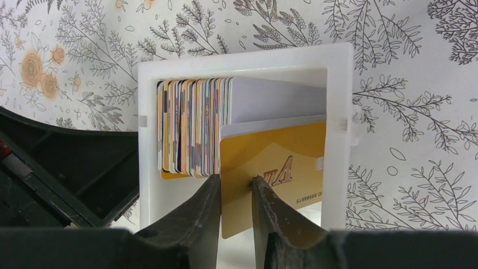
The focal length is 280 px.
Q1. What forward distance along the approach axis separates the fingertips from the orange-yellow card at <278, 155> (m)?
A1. 0.013 m

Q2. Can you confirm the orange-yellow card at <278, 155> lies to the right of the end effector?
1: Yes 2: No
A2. 1

